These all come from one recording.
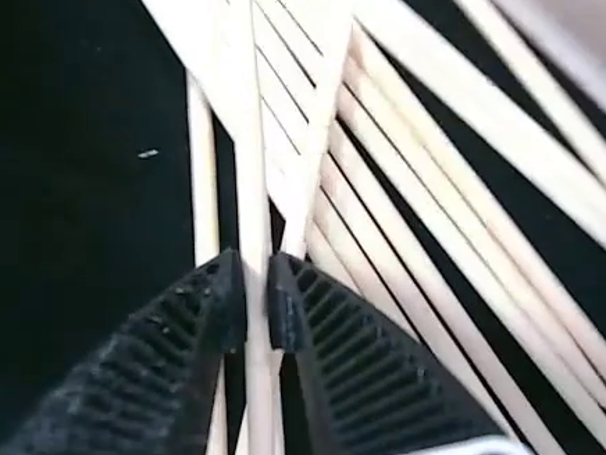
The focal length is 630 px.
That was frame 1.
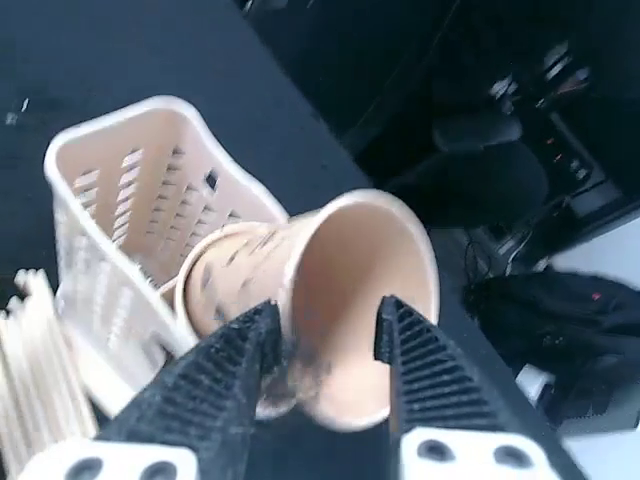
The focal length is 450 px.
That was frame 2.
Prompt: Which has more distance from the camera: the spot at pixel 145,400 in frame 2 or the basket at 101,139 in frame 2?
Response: the basket at 101,139 in frame 2

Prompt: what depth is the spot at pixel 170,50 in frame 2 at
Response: 0.418 m

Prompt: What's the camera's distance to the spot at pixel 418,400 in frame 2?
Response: 0.092 m

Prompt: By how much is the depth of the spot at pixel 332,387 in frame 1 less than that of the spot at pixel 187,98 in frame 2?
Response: 0.308 m

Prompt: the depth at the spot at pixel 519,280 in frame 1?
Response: 0.155 m

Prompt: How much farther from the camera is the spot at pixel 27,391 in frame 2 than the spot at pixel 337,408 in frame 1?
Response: 0.175 m

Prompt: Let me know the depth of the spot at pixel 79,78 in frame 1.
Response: 0.150 m

